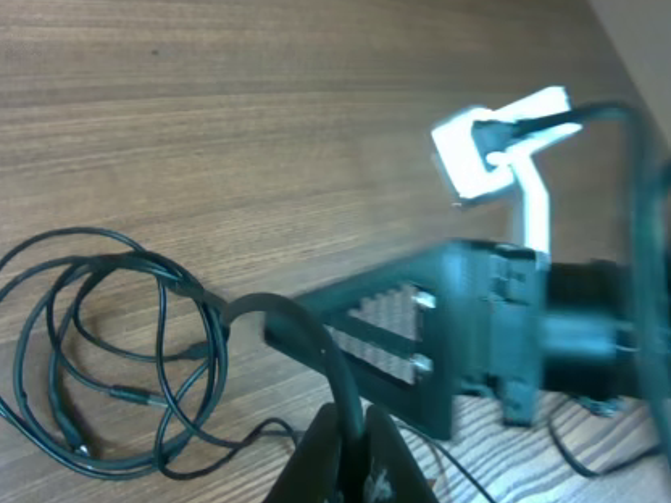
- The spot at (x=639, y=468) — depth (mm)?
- 505 millimeters
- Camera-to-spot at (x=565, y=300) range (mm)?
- 205 millimeters
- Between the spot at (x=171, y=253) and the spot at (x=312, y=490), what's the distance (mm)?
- 326 millimeters
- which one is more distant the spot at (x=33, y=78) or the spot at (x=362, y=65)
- the spot at (x=362, y=65)
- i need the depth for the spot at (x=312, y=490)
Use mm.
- 63 millimeters
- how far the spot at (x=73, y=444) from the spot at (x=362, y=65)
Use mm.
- 408 millimeters
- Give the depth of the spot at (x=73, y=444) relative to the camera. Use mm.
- 304 millimeters
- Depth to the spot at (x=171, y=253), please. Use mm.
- 369 millimeters
